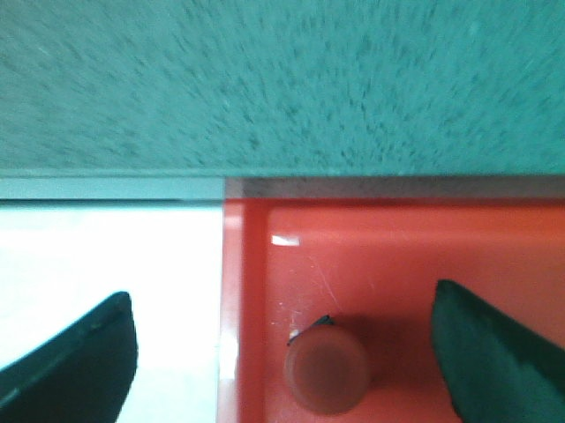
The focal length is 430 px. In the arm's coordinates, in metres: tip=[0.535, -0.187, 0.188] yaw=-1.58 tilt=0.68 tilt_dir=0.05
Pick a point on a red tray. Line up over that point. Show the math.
Red tray: pixel (364, 263)
Spot straight below the gripper: (300, 330)
Gap right in the image: about 0.040 m
Gap up in the image: about 0.042 m
Image right, in the arm's axes = (cos(yaw), sin(yaw)) = (cos(-1.58), sin(-1.58)) = (-0.009, -1.000)
Image up, in the arm's axes = (-sin(yaw), cos(yaw)) = (1.000, -0.009)
Move = gap right * image right + gap up * image up = 0.040 * (-0.009, -1.000) + 0.042 * (1.000, -0.009) = (0.042, -0.040) m
Target = tip + move = (0.535, -0.187) + (0.042, -0.040) = (0.577, -0.227) m
Length of the move = sqrt(0.042^2 + (-0.040)^2) = 0.058 m
Lined up before the move (within 0.02 m)? 0.058 >= 0.02, so no
